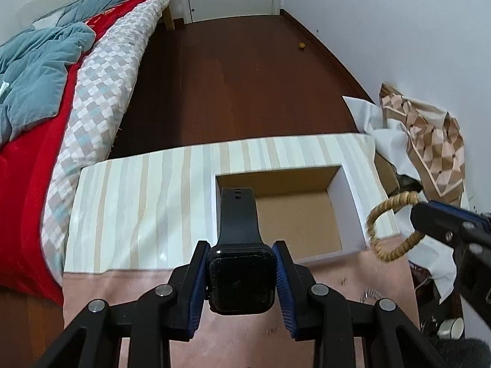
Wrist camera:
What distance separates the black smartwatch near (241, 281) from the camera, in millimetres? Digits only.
101
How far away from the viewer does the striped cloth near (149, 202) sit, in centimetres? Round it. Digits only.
35
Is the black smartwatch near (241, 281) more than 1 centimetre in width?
yes
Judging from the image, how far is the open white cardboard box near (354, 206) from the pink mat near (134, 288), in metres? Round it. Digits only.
0.32
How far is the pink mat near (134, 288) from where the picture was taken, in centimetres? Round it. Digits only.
28
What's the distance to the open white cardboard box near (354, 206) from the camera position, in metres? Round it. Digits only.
0.26
